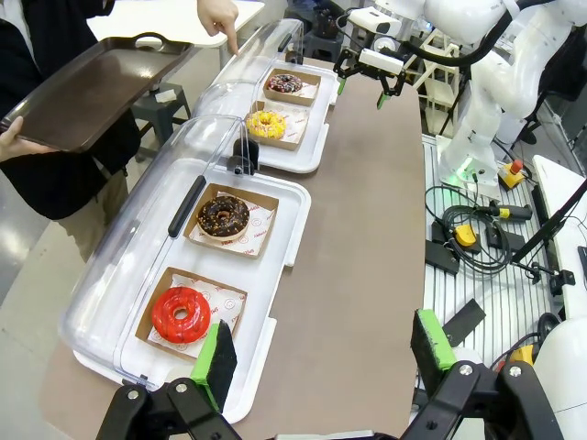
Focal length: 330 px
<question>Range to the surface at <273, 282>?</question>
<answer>55.0 cm</answer>
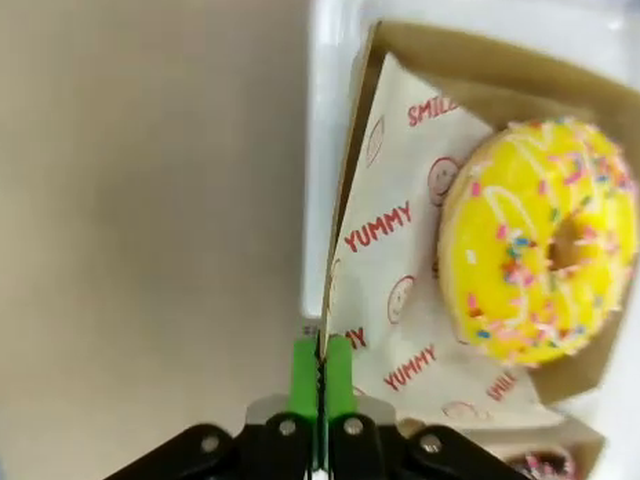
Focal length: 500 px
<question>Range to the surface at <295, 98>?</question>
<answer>22.8 cm</answer>
